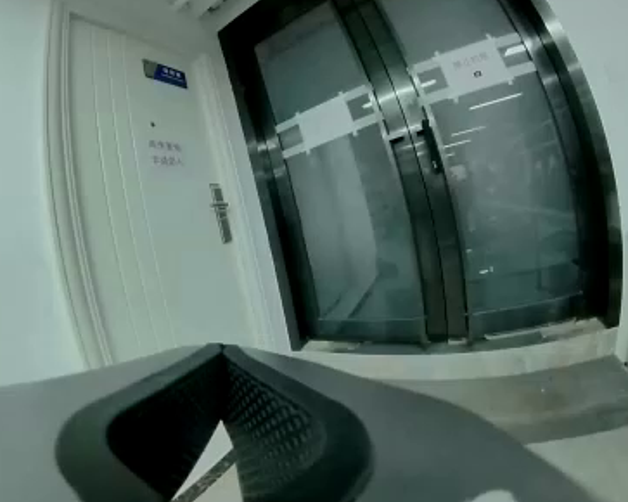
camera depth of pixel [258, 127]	1.62 meters
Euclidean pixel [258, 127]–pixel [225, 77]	0.43 meters
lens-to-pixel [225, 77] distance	1.46 meters
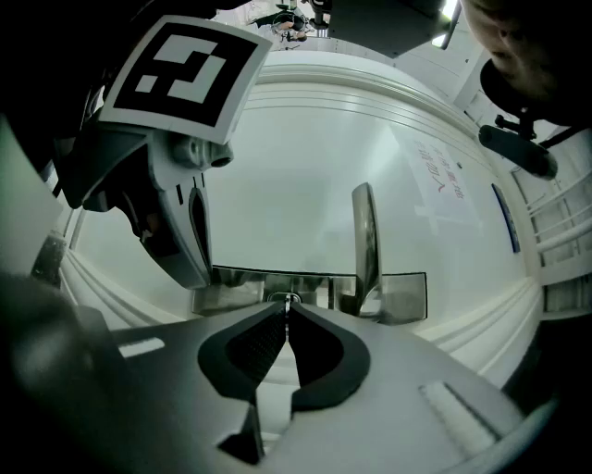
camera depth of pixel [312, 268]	0.18 meters
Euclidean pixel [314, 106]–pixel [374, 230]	0.41 meters
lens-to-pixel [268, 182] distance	0.22 meters
